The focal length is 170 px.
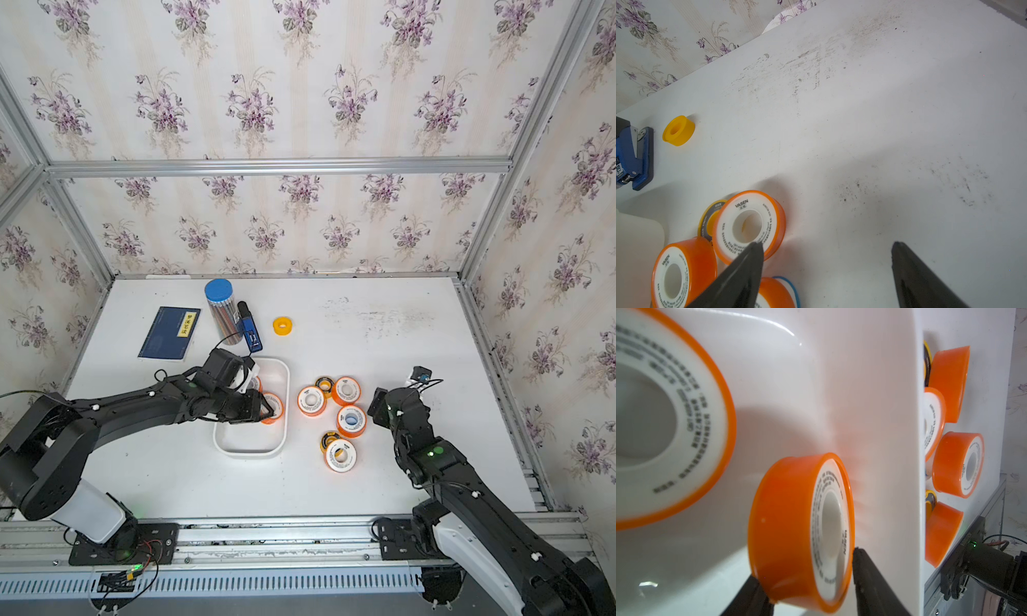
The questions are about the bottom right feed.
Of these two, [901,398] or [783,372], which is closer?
[901,398]

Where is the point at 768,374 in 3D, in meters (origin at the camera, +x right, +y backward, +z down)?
(-0.030, -0.097, -0.046)

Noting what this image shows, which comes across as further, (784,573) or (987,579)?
(987,579)

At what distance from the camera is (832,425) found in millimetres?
115

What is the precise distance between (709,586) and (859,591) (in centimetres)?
8.3

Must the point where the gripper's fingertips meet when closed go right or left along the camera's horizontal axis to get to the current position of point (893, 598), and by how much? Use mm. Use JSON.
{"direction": "right", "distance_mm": 26}

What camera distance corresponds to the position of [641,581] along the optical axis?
0.08 metres

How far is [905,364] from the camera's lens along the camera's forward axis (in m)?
0.07

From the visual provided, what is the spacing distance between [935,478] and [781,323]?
0.671 ft

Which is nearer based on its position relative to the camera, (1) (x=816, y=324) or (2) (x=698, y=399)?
(2) (x=698, y=399)

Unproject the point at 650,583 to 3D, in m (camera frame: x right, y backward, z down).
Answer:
(-0.082, -0.083, 0.055)

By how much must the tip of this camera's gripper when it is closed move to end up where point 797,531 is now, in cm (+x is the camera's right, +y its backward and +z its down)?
(-0.8, 3.5, -2.7)

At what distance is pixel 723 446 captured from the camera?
0.232 feet

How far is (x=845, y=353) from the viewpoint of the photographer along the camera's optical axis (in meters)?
0.09

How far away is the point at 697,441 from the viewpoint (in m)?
0.07

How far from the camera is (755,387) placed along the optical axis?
9.4 centimetres

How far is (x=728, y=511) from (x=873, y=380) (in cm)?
10.1

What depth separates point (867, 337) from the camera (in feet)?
0.25

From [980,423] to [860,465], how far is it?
36.0cm

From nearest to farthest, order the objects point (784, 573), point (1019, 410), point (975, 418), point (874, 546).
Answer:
point (784, 573) → point (874, 546) → point (975, 418) → point (1019, 410)

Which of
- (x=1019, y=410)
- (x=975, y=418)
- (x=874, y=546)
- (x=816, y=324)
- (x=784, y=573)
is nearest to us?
(x=784, y=573)

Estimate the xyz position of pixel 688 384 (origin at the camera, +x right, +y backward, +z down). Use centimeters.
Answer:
(-4.7, -6.1, -2.6)

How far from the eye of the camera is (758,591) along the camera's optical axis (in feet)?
0.22

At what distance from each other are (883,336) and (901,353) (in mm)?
10

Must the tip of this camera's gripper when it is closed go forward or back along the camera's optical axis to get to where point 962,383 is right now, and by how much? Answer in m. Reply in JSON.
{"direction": "forward", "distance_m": 0.059}

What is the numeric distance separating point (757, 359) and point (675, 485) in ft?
0.23

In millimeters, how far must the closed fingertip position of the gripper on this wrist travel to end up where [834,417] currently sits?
79
